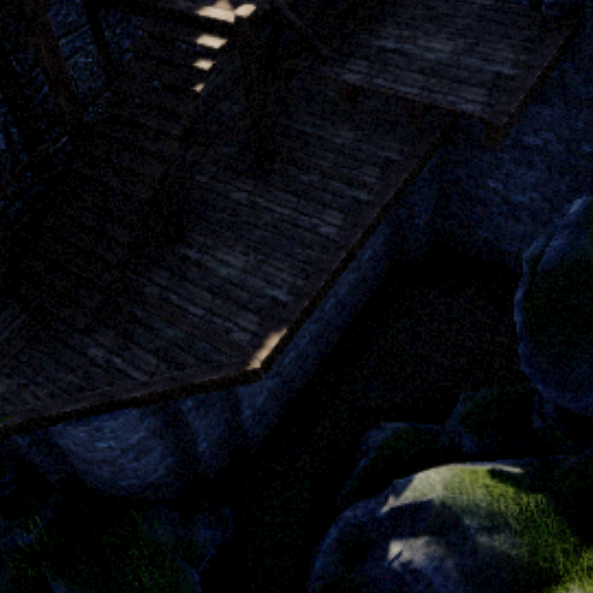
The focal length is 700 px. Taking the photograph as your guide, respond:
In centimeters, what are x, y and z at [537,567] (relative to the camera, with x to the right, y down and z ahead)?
(304, 353, 1005)

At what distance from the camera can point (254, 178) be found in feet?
44.1

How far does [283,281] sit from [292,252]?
642mm

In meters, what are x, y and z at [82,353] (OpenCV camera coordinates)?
(-3.57, 0.93, 11.18)

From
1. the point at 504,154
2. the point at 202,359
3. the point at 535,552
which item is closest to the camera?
the point at 535,552

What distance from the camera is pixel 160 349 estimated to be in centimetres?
1115

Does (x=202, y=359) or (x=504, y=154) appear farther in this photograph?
(x=504, y=154)

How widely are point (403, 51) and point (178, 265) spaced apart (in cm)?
513

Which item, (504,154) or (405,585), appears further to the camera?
(504,154)

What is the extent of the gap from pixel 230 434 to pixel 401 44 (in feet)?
25.0

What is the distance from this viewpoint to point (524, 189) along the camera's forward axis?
587 inches

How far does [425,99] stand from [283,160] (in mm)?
3636

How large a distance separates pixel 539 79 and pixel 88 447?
899 centimetres

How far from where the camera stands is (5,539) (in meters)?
12.2

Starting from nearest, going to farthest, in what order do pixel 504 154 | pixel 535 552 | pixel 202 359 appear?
1. pixel 535 552
2. pixel 202 359
3. pixel 504 154

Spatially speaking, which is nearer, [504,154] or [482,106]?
[482,106]

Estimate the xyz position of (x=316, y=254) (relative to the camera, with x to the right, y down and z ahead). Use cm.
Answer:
(26, -73, 1214)

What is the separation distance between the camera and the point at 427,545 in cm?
1076

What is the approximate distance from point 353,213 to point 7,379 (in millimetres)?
6594

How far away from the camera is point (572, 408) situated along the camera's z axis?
33.8ft

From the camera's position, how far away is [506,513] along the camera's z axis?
10.2 meters

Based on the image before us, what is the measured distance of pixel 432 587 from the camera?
10.9 meters

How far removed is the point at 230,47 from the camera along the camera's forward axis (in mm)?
16238
